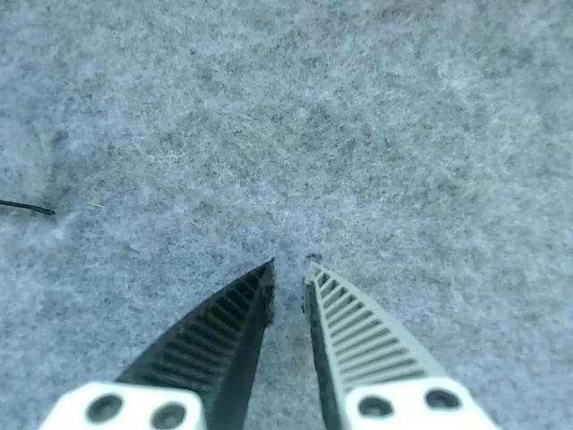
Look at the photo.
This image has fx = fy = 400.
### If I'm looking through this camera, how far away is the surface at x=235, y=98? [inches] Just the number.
5.5

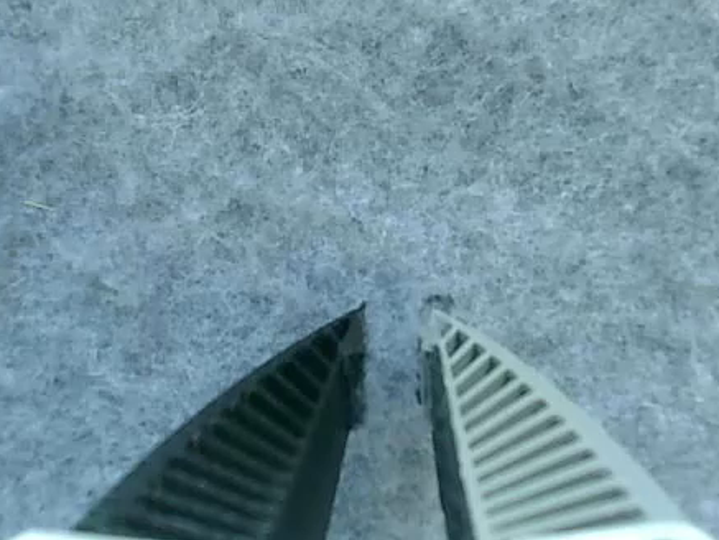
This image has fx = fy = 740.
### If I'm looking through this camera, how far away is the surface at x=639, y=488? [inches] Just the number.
3.4

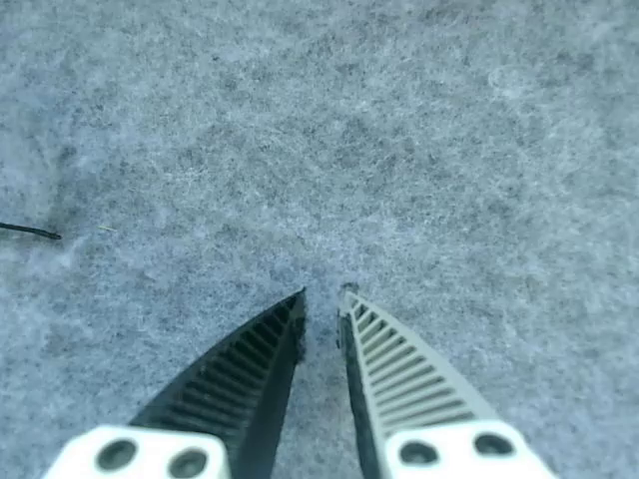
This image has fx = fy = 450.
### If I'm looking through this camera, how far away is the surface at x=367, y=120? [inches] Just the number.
5.3

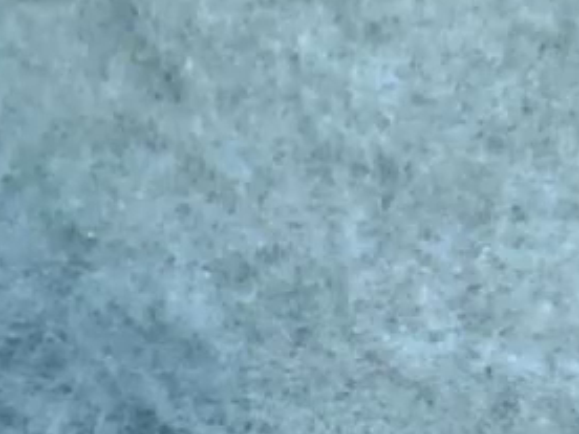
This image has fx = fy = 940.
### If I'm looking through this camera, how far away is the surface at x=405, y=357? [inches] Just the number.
5.4

